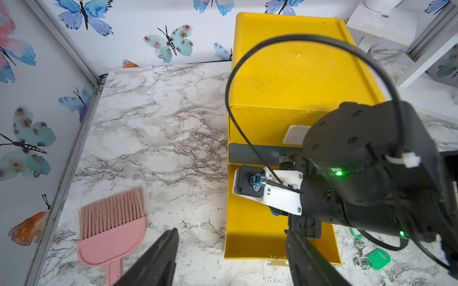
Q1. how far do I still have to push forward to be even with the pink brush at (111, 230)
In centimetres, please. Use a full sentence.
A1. The along-axis distance from the fingertips to the pink brush at (111, 230) works out to 14.4 centimetres.

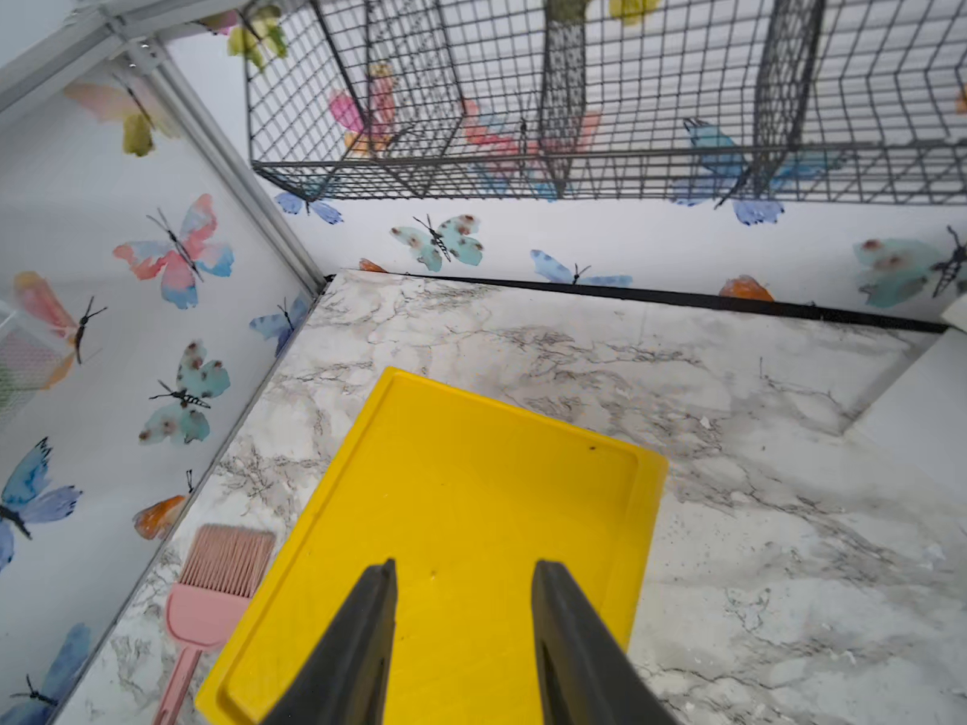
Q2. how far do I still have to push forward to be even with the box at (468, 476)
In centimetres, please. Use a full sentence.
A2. The along-axis distance from the fingertips to the box at (468, 476) works out to 11.4 centimetres.

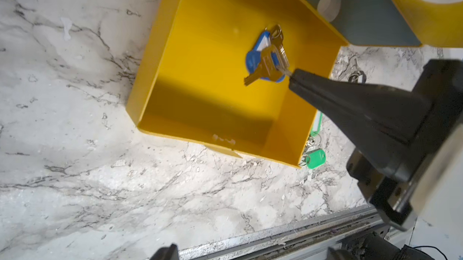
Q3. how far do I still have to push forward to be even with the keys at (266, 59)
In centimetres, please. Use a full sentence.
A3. The along-axis distance from the fingertips to the keys at (266, 59) works out to 12.1 centimetres.

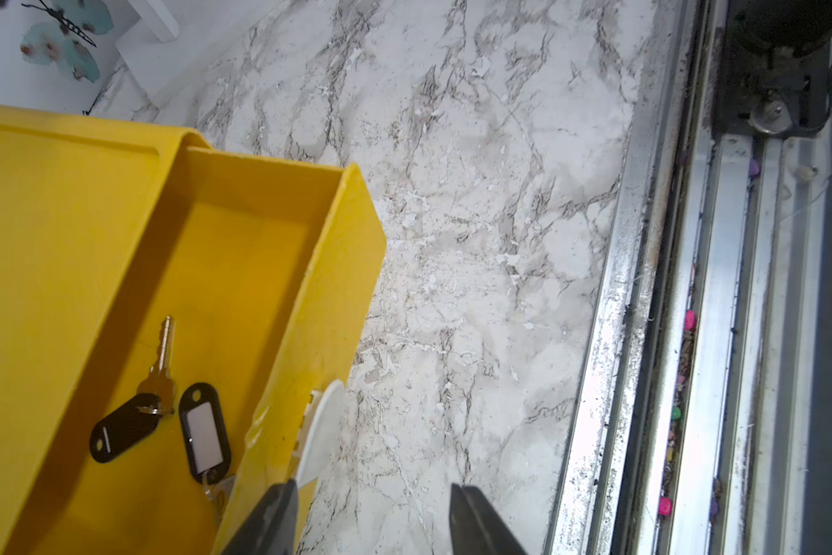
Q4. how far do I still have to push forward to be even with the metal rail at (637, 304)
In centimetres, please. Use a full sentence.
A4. The along-axis distance from the fingertips to the metal rail at (637, 304) works out to 20.2 centimetres.

